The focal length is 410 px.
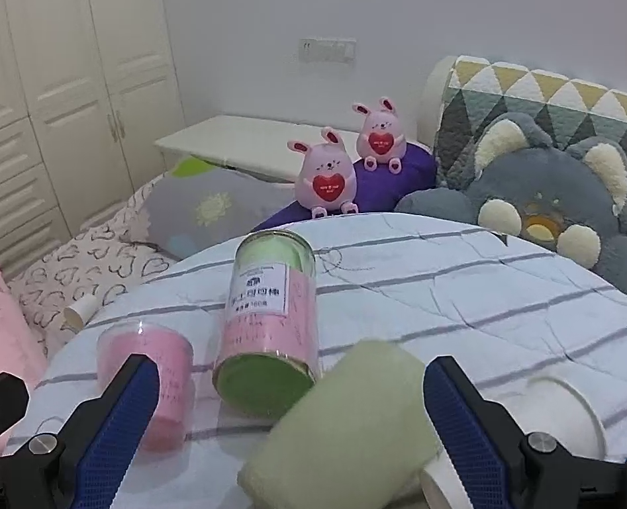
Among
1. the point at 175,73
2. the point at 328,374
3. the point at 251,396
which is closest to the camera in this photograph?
the point at 328,374

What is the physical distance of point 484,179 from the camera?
82.5 cm

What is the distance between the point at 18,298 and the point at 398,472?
1.323 m

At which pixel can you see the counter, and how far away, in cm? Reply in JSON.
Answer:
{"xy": [429, 278], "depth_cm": 36.3}

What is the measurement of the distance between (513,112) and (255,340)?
2.851ft

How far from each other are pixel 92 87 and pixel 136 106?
10.09 inches

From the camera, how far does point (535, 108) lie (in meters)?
0.822

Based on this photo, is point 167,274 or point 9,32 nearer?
point 167,274

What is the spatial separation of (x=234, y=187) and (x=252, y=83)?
0.662m

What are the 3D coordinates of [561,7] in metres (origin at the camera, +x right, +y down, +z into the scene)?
(0.651, -0.629, 0.763)

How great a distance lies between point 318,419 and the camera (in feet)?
0.615

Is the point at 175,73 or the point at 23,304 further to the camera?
the point at 175,73

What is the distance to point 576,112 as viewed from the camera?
769 mm

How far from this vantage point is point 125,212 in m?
1.424

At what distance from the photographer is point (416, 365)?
7.79 inches

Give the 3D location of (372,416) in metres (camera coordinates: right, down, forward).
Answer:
(0.029, 0.077, 0.185)

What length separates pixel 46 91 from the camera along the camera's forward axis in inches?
53.64

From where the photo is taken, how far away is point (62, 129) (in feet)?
4.870
